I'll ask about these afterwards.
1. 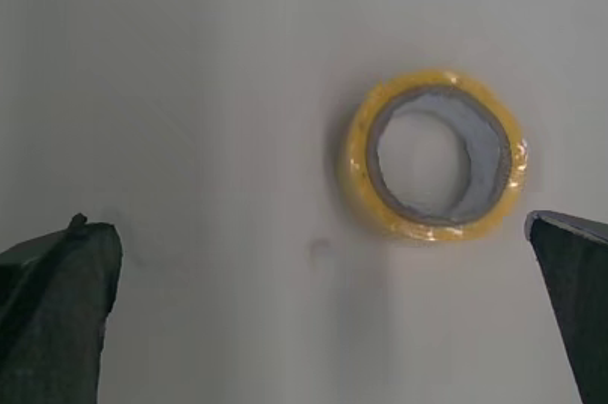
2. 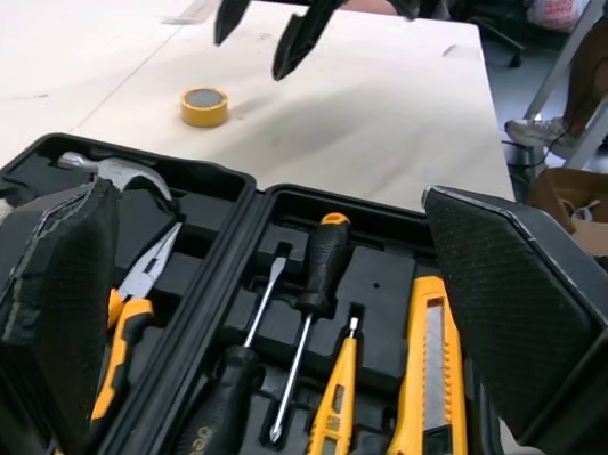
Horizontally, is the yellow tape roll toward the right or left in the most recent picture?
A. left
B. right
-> A. left
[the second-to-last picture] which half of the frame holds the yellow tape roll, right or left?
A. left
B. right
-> B. right
